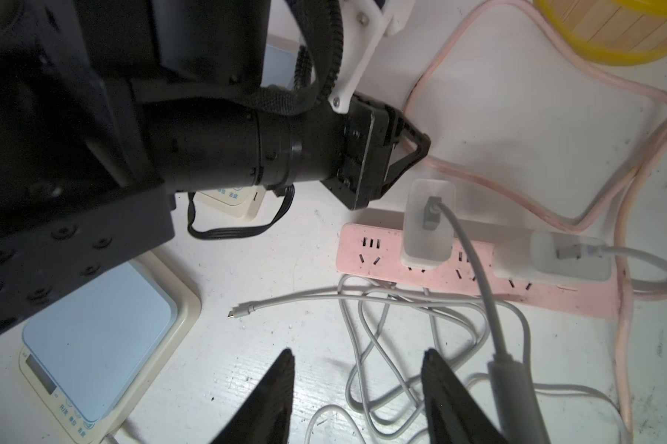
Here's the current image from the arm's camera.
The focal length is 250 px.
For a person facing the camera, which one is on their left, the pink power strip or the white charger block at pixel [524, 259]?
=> the white charger block
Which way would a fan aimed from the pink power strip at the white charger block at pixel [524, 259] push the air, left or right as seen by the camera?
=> right
